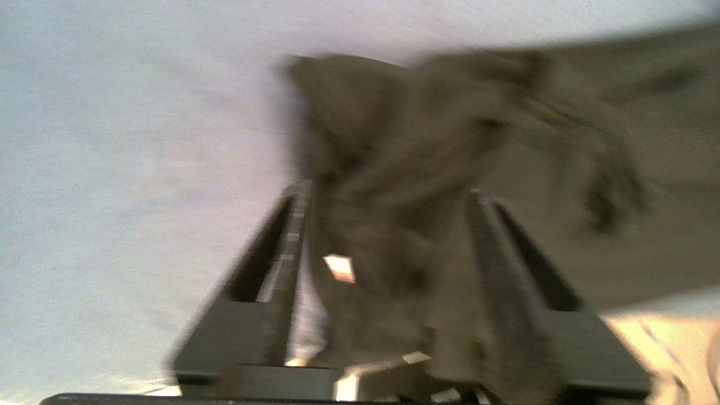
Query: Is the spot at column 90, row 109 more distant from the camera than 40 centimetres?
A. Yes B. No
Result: B. No
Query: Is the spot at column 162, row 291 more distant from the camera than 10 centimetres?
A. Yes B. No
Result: A. Yes
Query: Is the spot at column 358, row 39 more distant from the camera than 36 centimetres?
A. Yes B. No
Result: B. No
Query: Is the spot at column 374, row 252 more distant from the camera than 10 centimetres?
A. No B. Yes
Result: B. Yes
